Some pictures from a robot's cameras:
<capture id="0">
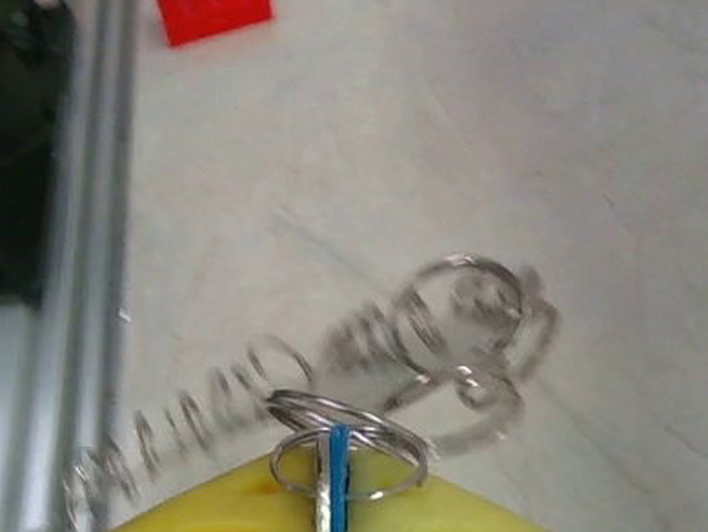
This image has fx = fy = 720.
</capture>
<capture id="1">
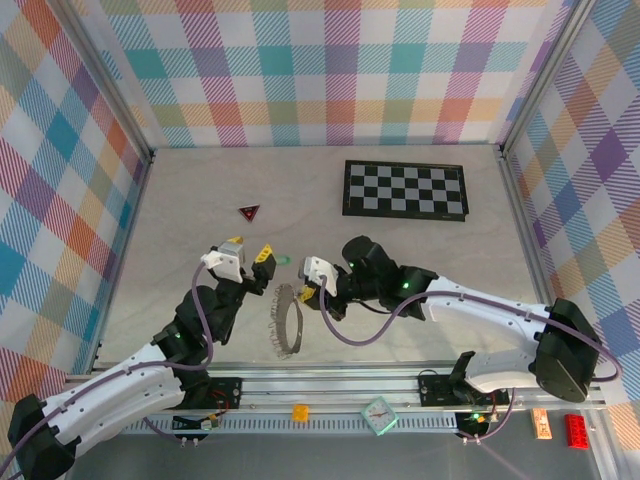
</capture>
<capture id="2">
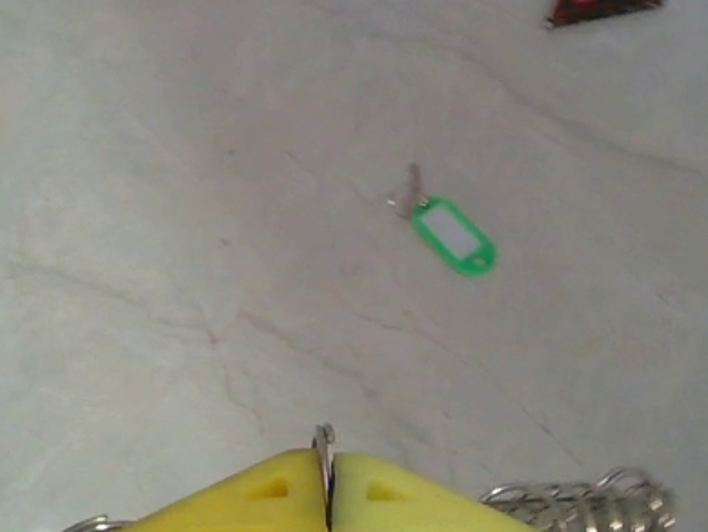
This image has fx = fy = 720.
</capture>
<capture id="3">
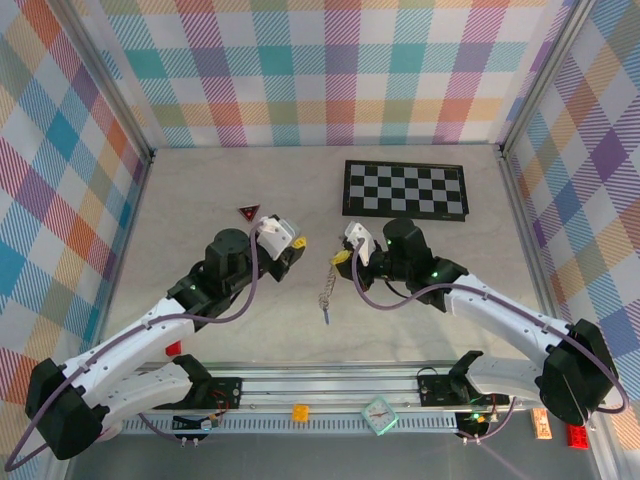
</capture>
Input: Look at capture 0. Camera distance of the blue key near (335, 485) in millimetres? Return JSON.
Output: {"value_mm": 78}
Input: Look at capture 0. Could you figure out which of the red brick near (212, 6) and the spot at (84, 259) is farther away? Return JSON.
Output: {"value": "red brick near (212, 6)"}
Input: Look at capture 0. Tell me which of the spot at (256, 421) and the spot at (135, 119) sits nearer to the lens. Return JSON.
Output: {"value": "spot at (256, 421)"}
